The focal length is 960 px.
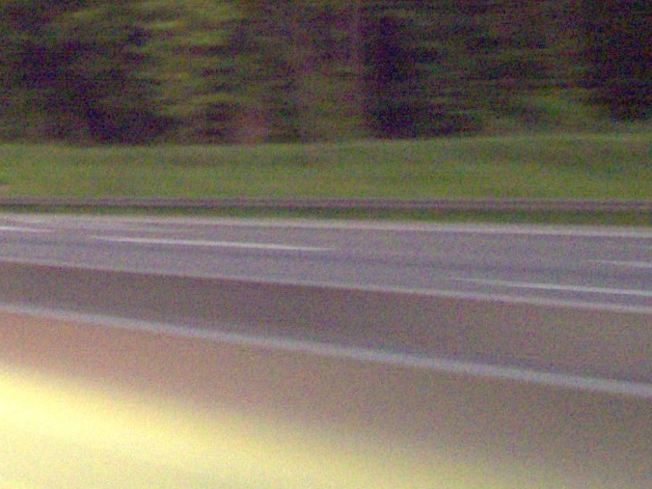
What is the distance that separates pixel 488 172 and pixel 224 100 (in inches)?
651

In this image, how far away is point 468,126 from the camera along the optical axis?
1772 inches

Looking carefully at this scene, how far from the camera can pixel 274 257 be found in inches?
714

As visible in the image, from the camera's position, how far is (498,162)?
115 feet

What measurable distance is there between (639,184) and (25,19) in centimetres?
4958

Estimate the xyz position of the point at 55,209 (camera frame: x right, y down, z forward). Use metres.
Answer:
(-11.41, -1.36, 39.50)

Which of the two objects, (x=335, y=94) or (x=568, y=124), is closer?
(x=568, y=124)

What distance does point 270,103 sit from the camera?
52544 millimetres

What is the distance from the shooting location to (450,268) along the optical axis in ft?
52.6

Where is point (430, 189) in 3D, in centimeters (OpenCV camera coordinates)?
(344, -184, 3380)

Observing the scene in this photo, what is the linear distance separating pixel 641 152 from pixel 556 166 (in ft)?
8.49

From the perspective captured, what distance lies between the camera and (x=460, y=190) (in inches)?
1304

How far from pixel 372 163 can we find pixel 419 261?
2086 cm

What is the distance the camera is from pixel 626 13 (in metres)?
48.1

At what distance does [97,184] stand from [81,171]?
391 cm

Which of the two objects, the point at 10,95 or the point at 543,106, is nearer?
the point at 543,106

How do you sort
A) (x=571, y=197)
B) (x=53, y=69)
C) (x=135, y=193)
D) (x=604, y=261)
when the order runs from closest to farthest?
(x=604, y=261), (x=571, y=197), (x=135, y=193), (x=53, y=69)

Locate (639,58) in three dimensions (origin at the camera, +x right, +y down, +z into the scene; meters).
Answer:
(16.01, -9.50, 52.80)

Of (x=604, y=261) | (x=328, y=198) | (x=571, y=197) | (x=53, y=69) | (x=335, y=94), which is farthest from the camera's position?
(x=53, y=69)

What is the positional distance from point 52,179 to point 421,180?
19178 millimetres

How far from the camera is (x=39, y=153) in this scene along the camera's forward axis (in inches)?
1911

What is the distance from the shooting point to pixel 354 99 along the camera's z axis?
1873 inches

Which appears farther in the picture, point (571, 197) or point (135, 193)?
point (135, 193)
